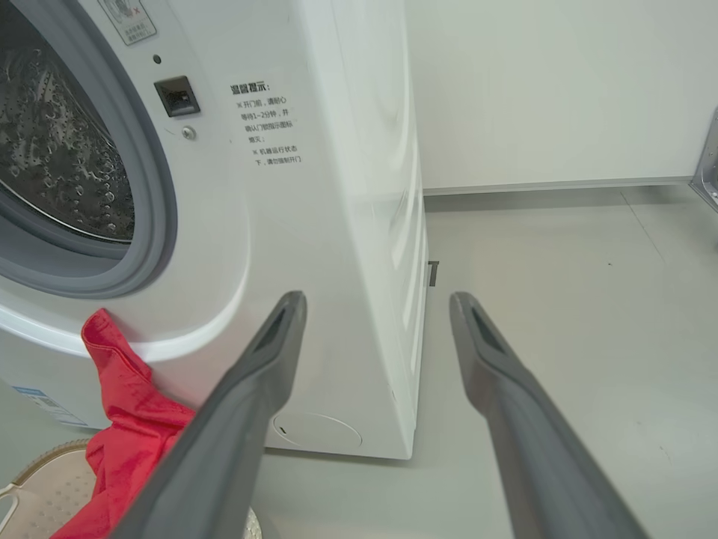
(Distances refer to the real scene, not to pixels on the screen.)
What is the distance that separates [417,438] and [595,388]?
25.4 cm

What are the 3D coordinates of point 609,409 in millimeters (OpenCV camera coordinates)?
(328, 183, 468)

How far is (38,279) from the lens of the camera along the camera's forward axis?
0.341 meters

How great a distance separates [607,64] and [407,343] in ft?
2.053

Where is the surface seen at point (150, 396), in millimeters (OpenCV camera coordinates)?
(-217, 132, 379)

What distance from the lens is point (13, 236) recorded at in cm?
35.6

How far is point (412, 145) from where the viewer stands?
0.508 m

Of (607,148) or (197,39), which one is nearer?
(197,39)

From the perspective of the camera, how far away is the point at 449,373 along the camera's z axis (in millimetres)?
548

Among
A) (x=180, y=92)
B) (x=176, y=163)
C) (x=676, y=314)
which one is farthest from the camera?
(x=676, y=314)

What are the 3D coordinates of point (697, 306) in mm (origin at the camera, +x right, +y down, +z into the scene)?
(543, 60, 564)

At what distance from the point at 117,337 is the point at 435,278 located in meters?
0.529

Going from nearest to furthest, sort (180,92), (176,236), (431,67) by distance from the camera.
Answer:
(180,92) → (176,236) → (431,67)

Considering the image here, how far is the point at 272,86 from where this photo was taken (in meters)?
0.178

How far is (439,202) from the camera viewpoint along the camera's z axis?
36.77 inches

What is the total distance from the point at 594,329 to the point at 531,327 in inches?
3.70

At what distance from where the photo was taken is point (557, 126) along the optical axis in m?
0.713

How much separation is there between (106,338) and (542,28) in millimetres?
791

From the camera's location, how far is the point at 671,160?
71.1cm

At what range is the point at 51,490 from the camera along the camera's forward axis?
1.313 ft

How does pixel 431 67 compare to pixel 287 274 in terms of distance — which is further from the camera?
pixel 431 67

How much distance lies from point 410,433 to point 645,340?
39.1 cm

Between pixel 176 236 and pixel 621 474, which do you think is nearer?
pixel 176 236
